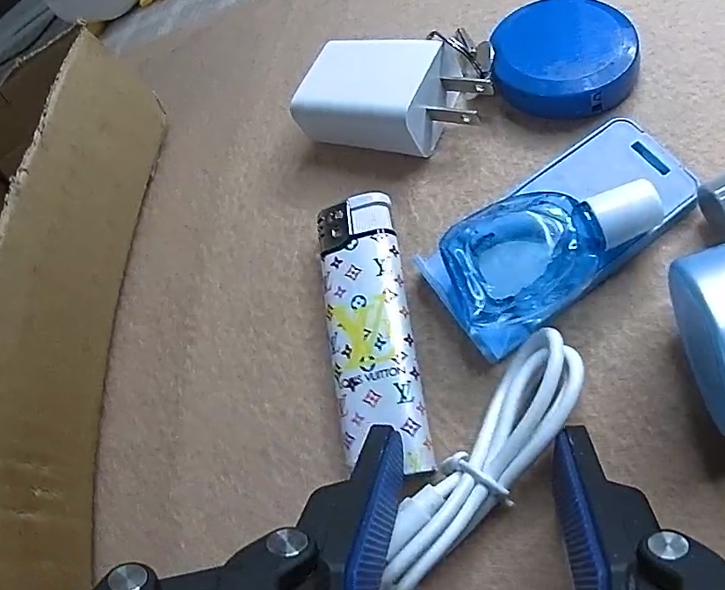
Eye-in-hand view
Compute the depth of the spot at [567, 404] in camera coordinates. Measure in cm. 11.3 cm.
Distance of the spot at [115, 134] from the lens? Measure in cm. 20.0 cm.
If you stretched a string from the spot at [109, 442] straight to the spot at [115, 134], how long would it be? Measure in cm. 11.9 cm.
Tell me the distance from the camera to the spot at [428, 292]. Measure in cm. 15.3 cm.
